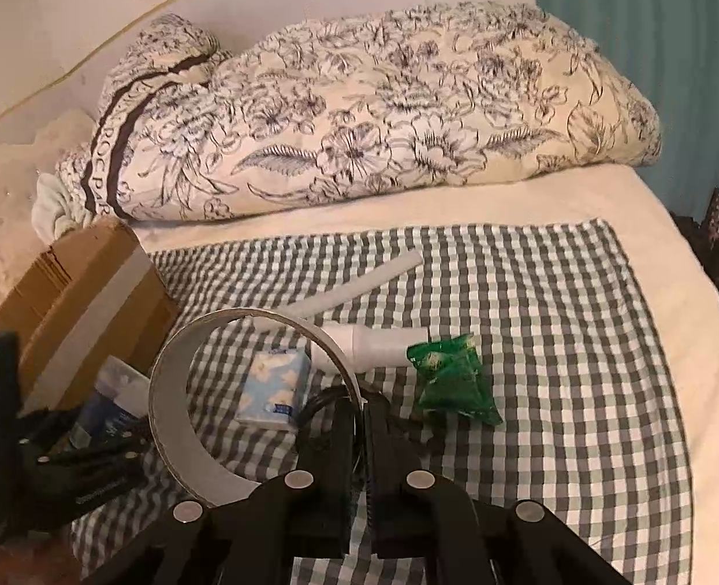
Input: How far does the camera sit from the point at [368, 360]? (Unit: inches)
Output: The depth of the point at [368, 360] is 11.5 inches.
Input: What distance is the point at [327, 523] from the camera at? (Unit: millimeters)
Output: The camera is separated from the point at [327, 523] by 63 millimeters.
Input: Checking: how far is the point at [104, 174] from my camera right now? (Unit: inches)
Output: In this image, the depth of the point at [104, 174] is roughly 21.0 inches.
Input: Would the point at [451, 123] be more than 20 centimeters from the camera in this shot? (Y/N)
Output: Y
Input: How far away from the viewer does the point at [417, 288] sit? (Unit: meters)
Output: The point at [417, 288] is at a depth of 0.360 meters.
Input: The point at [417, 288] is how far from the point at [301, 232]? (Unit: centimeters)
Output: The direct distance between the point at [301, 232] and the point at [417, 288] works out to 20.9 centimeters.
